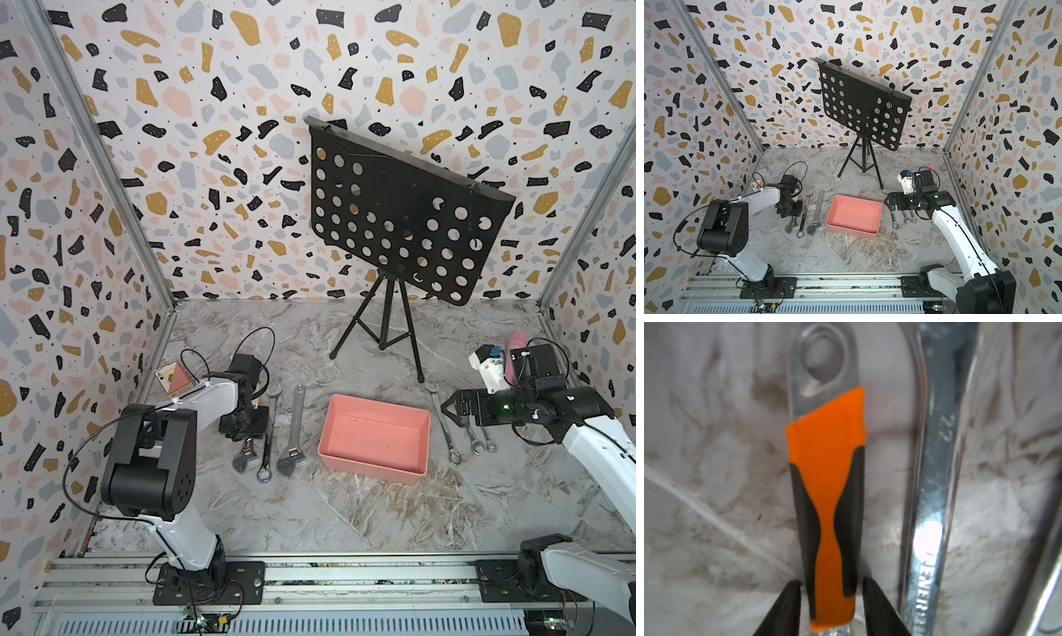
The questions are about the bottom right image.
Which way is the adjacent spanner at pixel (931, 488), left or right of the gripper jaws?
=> right
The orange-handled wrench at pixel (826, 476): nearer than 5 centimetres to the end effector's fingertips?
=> nope
